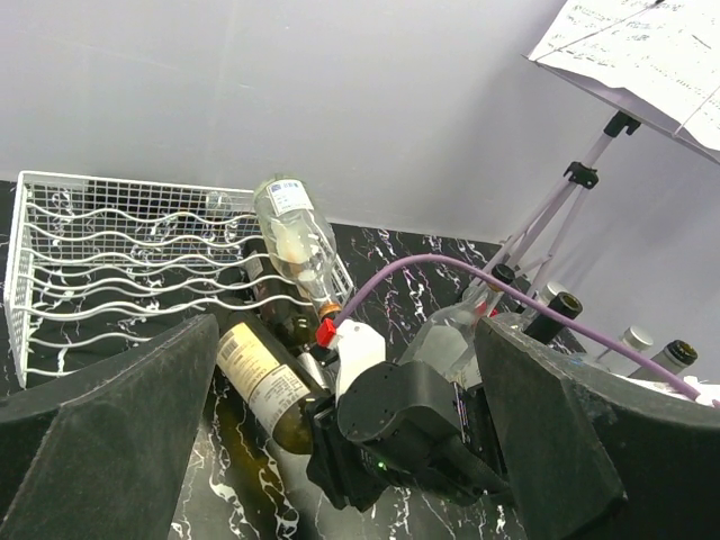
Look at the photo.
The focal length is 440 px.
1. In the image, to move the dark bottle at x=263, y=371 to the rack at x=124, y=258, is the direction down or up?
up
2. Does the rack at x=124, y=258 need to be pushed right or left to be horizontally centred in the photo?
right
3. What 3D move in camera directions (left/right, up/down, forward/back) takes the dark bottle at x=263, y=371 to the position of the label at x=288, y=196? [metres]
0.010 m to the right / 0.211 m up / 0.117 m forward
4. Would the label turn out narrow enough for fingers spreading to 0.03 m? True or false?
false
